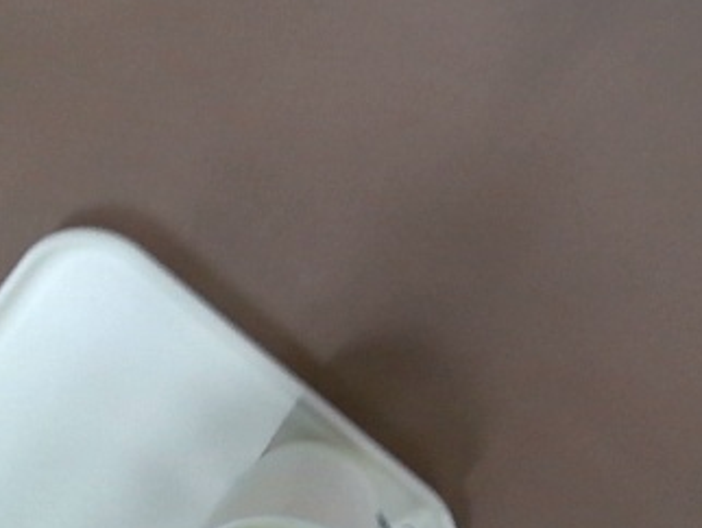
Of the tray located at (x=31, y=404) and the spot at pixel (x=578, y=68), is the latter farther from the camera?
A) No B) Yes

A

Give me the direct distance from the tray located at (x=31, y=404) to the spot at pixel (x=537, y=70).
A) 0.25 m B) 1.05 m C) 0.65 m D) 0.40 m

A

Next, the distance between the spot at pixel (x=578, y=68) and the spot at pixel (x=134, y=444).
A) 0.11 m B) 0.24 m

B

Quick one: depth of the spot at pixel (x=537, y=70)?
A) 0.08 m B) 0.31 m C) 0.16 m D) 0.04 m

B

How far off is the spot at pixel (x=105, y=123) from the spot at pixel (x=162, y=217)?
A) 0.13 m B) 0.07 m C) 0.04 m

C

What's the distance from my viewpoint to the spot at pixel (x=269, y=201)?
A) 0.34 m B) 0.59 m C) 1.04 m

A

